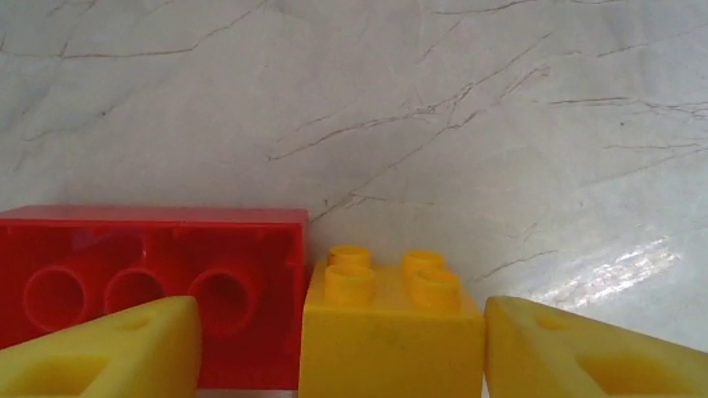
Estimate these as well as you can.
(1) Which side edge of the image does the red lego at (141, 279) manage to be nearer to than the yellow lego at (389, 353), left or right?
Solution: Left.
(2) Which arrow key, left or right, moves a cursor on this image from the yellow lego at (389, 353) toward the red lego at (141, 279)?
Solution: Left.
